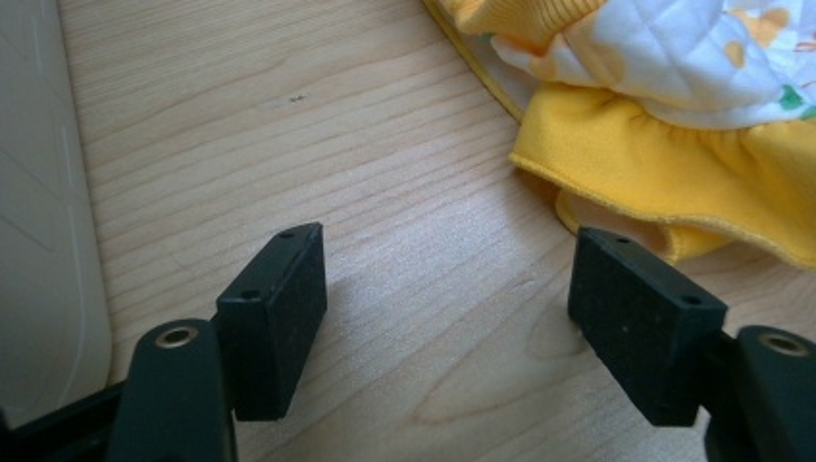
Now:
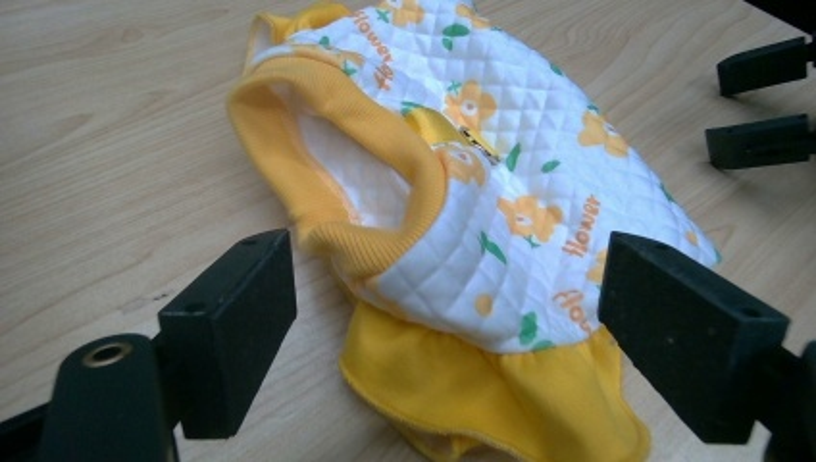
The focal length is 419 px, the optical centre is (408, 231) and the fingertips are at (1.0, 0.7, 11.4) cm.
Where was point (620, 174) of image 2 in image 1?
out of view
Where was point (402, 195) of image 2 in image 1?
out of view
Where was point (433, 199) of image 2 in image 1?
out of view
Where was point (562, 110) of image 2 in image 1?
out of view
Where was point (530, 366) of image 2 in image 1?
[804, 131]
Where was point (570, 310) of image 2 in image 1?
out of view
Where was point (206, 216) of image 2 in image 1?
[341, 31]
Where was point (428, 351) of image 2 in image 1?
[632, 139]
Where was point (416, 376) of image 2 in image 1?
[621, 162]
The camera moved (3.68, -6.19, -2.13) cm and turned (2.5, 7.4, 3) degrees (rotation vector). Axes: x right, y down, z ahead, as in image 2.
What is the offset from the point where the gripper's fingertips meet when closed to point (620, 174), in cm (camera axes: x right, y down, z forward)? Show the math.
Same point in image 1: out of view, so can't triangulate
Estimated depth ≈ 17.8 cm
Right of the camera = (x − centre x) × depth / focal length = (620 − 408) × 17.8 / 419 = 9.0 cm
Down from the camera = (y − centre y) × depth / focal length = (174 − 231) × 17.8 / 419 = -2.4 cm
From the fingertips = (right, down, depth) − fingertips = (9.0, -2.4, 17.8) − (1.0, 0.7, 11.4) = (8.0, -3.1, 6.4) cm
Between the fingers? no
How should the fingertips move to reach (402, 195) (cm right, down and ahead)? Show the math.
Same point in image 1: out of view, so can't triangulate
Estimated depth ≈ 16.0 cm
Right of the camera = (x − centre x) × depth / focal length = (402 − 408) × 16.0 / 419 = -0.2 cm
Down from the camera = (y − centre y) × depth / focal length = (195 − 231) × 16.0 / 419 = -1.4 cm
From the fingertips = (right, down, depth) − fingertips = (-0.2, -1.4, 16.0) − (1.0, 0.7, 11.4) = (-1.2, -2.1, 4.6) cm
Between the fingers? no
